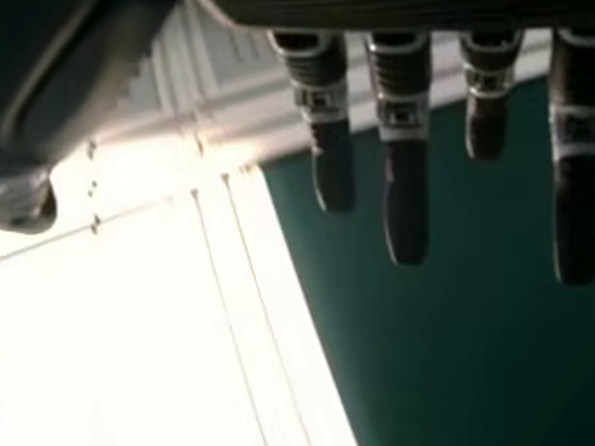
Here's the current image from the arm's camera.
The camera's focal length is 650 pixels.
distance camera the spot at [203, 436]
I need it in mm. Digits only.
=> 653
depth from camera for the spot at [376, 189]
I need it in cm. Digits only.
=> 74.2
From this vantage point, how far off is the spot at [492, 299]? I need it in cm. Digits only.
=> 66.3
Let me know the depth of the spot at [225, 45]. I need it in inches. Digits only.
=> 34.9
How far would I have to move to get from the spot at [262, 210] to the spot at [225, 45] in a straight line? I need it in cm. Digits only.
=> 26.9
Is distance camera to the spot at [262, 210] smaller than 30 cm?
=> No
